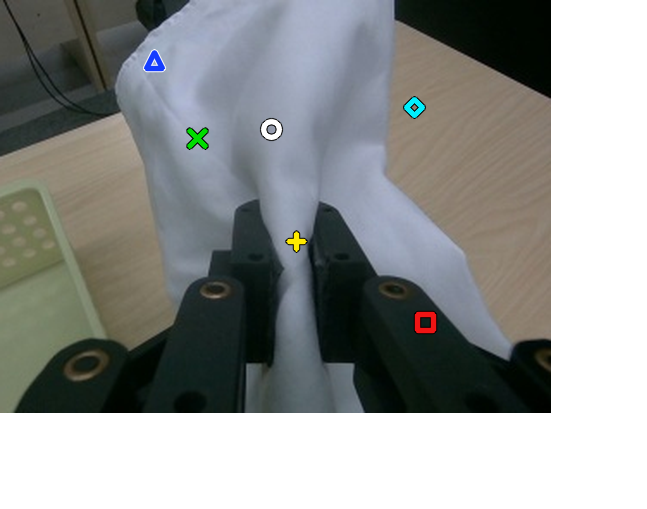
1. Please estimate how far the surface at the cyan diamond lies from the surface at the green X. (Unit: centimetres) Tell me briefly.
Somewhere around 40 centimetres.
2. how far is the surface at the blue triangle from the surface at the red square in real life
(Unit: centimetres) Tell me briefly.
The distance is about 13 centimetres.
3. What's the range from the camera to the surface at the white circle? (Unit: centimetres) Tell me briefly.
Approximately 10 centimetres.
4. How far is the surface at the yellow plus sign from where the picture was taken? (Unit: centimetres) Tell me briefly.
The camera is 9 centimetres from the surface at the yellow plus sign.
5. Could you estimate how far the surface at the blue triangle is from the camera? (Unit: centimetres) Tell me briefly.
Its depth is about 14 centimetres.
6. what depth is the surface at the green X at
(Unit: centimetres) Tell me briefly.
That's 12 centimetres.
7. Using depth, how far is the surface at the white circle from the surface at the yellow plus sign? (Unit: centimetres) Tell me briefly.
It comes to 3 centimetres.
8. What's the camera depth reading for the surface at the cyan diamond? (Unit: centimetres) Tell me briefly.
46 centimetres or so.
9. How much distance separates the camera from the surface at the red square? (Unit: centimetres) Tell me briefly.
It's roughly 6 centimetres from the lens.
